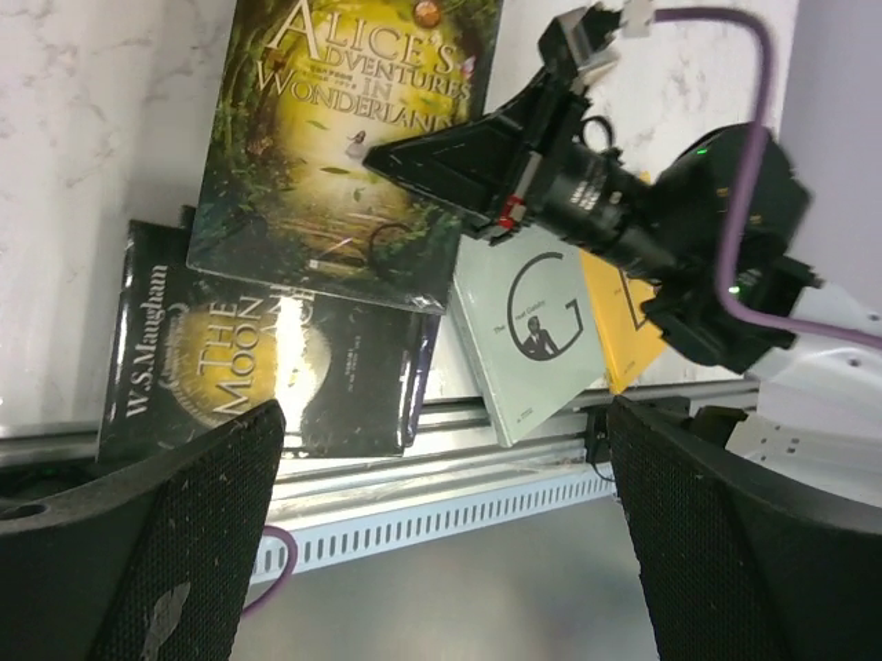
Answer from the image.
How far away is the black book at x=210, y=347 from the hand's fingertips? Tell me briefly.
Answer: Measured at the fingertips, my distance to the black book at x=210, y=347 is 25.5 cm.
